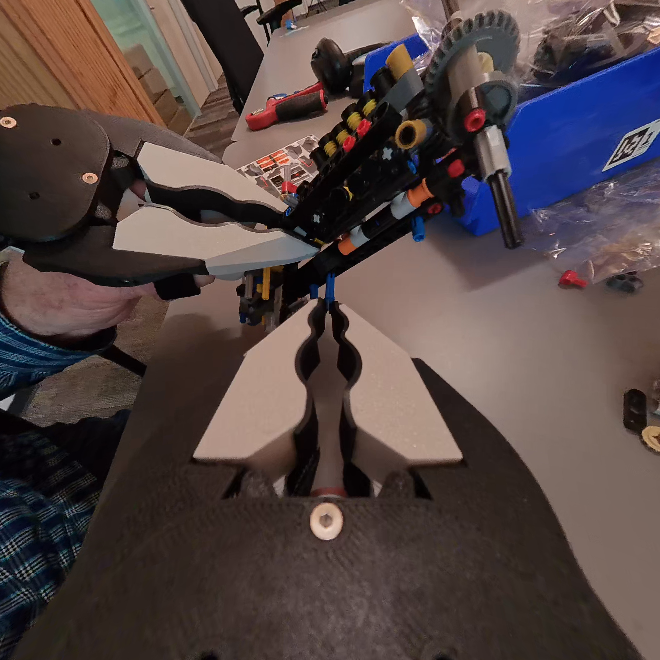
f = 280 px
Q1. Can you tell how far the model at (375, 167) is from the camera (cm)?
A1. 9.8 centimeters

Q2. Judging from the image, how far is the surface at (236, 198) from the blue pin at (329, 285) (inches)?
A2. 2.7 inches

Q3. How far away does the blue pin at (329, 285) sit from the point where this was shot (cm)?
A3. 15.2 centimeters

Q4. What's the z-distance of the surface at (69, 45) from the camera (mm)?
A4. 373 millimeters

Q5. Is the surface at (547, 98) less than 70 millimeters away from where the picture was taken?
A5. no

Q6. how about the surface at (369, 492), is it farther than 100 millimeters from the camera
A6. yes

